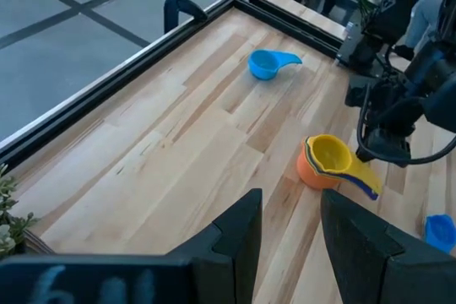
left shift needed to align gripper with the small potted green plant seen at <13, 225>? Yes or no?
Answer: Yes
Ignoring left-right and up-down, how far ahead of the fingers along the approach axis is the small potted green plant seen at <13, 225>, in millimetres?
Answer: 69 mm
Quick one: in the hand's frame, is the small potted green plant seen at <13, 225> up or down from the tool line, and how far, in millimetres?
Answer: Down by 59 mm
